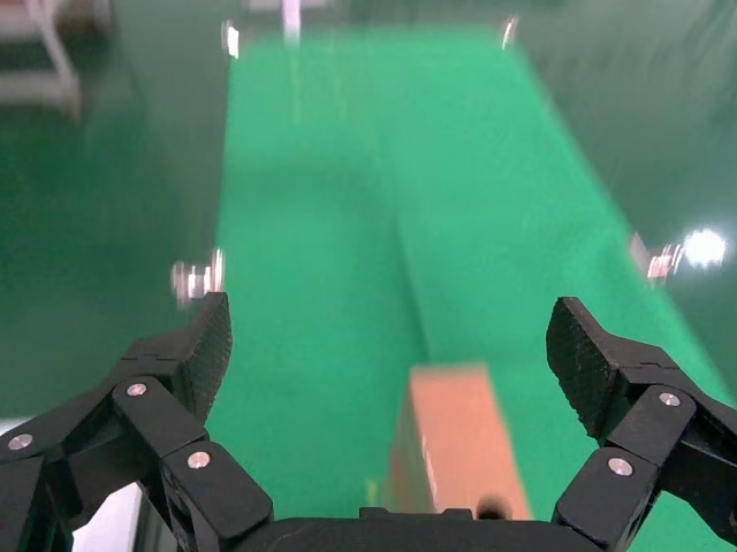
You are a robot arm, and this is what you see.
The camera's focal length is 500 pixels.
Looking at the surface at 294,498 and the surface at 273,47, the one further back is the surface at 273,47.
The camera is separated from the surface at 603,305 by 61.0 cm.
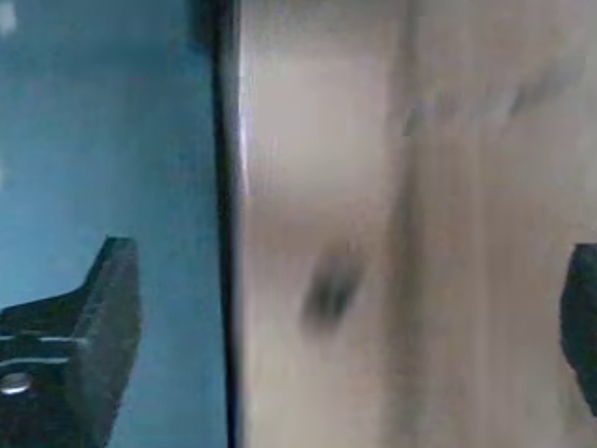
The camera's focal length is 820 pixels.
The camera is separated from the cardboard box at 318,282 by 30.8 cm.
